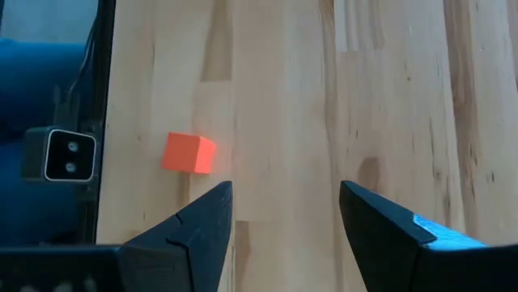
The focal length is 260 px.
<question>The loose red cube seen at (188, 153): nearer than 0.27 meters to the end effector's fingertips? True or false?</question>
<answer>True</answer>
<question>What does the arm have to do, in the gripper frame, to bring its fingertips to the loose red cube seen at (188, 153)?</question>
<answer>Left by 0.070 meters, then down by 0.022 meters, then forward by 0.095 meters</answer>
